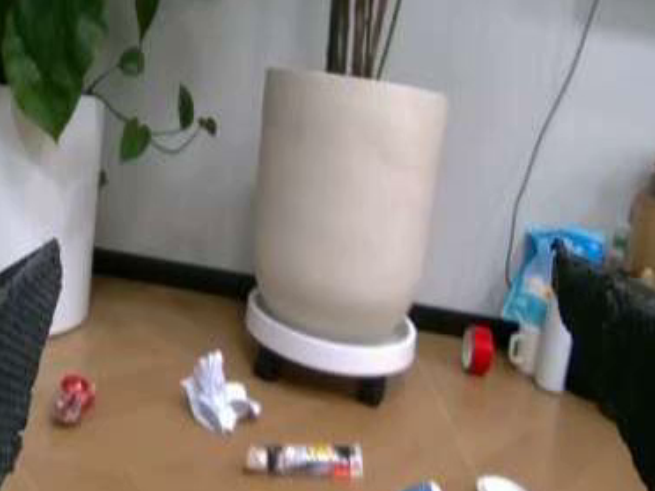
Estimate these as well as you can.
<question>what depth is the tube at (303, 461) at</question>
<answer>94.8 centimetres.</answer>
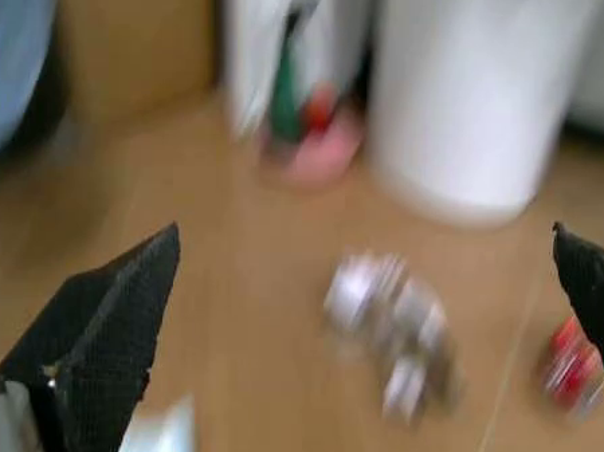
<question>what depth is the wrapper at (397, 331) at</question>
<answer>51.6 centimetres.</answer>
